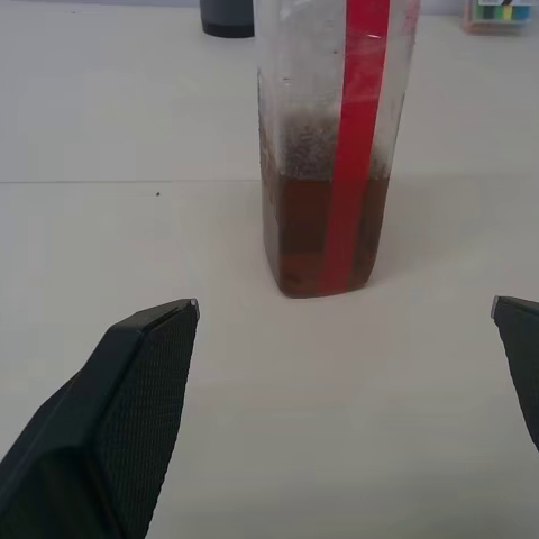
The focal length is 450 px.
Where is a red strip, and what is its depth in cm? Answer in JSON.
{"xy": [349, 208], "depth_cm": 16.4}
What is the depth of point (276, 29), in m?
0.129
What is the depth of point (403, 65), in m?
0.140
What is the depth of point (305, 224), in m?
0.165
